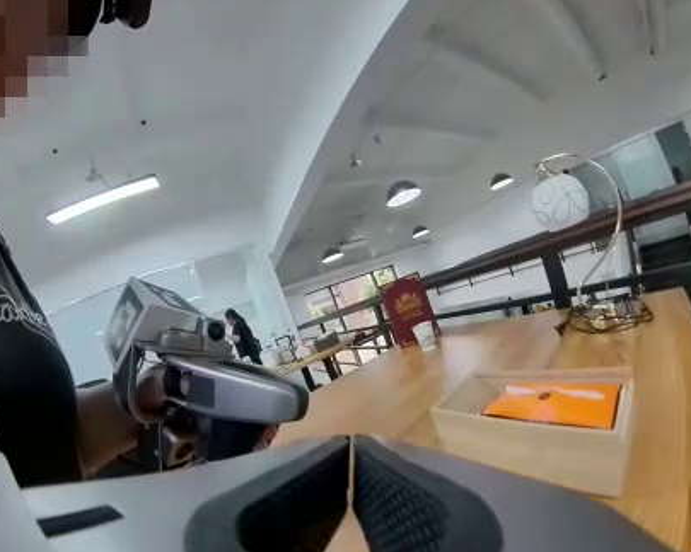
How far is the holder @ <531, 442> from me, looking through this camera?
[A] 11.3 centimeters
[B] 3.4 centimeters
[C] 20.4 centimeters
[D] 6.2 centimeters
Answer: [C]
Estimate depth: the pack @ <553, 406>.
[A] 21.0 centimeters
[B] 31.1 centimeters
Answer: [A]
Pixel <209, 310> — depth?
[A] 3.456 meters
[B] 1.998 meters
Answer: [A]
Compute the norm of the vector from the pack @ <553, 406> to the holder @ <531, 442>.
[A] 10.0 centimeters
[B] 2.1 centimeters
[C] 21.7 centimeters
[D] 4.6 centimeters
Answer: [D]
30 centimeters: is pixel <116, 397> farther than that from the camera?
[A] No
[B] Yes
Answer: [A]
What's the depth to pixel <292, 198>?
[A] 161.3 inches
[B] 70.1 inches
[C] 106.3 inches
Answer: [C]
